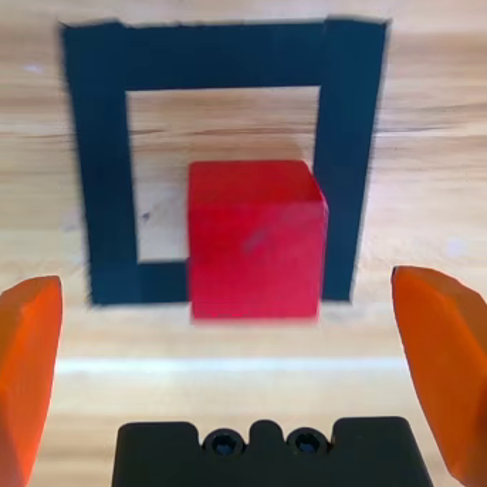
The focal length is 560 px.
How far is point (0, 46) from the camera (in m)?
0.177
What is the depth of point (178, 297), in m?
0.219
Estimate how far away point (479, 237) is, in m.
0.206
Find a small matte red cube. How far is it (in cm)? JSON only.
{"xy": [256, 213], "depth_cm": 15.7}
